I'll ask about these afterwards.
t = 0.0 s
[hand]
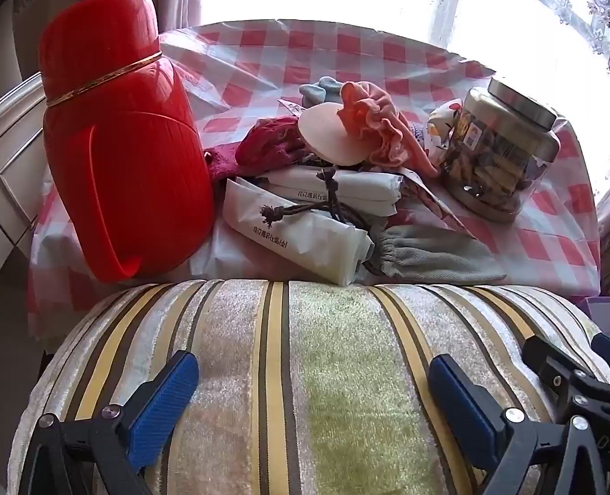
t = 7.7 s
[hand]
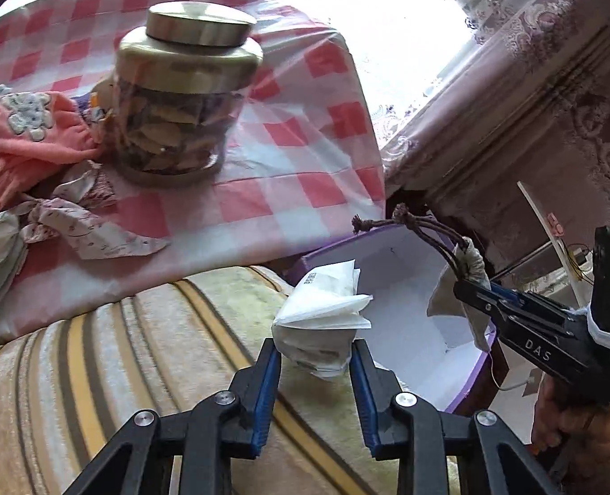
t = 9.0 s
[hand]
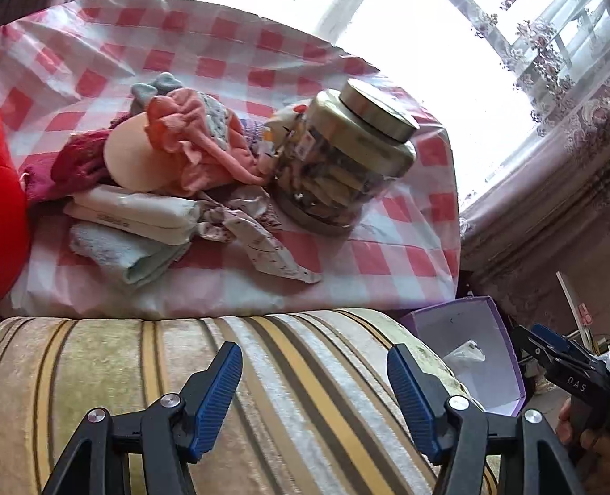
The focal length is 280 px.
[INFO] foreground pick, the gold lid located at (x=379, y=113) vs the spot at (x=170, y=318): The spot at (x=170, y=318).
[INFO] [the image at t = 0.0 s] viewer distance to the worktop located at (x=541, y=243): 28.4 cm.
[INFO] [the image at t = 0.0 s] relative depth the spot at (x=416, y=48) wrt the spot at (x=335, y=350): 39.9 cm.
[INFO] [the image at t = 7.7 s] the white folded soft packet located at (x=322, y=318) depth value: 10.1 cm.
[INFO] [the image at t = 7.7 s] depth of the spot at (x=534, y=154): 113.2 cm.
